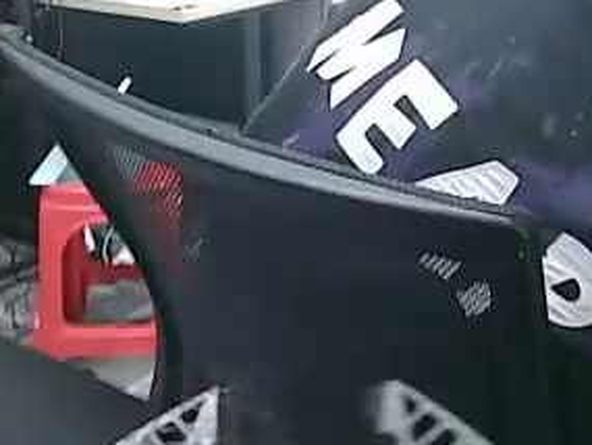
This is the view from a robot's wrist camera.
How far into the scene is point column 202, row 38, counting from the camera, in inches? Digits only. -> 79.6
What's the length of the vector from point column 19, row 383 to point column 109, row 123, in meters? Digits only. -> 0.167
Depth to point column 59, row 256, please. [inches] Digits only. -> 59.0
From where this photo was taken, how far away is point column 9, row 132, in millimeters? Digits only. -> 1898
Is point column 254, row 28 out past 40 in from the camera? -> Yes
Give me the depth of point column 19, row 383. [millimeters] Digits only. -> 574
